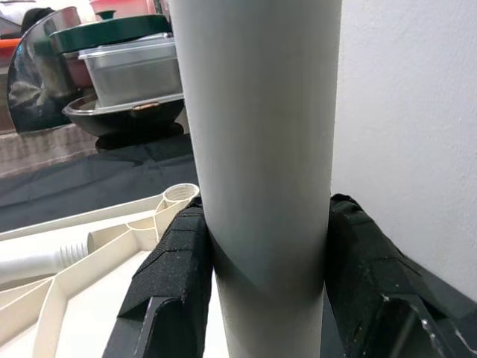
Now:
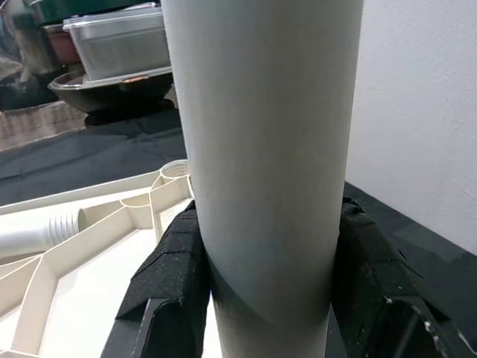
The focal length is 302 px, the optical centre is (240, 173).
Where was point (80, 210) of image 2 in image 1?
[89, 233]
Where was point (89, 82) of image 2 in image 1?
[101, 108]
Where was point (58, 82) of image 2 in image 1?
[72, 107]
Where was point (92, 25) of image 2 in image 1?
[106, 55]
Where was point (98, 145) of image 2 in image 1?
[108, 168]
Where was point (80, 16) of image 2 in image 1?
[94, 47]
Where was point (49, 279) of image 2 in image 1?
[60, 300]
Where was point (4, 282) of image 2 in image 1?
[17, 302]
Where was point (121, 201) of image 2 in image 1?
[128, 224]
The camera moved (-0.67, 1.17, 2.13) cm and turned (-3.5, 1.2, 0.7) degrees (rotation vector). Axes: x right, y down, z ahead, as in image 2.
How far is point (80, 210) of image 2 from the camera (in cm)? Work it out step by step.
Match in image 1: (89, 233)
Lens distortion: small
Corrected for the turn = (89, 233) rotated by (3.5, -1.2, -0.7) degrees = (83, 216)
Shift in y = 216 - 210 = 6 px, too small to triangulate
Depth ≈ 34.4 cm
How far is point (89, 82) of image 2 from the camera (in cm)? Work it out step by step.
Match in image 1: (101, 108)
Lens distortion: small
Corrected for the turn = (101, 108) rotated by (3.5, -1.2, -0.7) degrees = (90, 89)
Shift in y = 89 - 82 = 7 px, too small to triangulate
Depth ≈ 73.4 cm
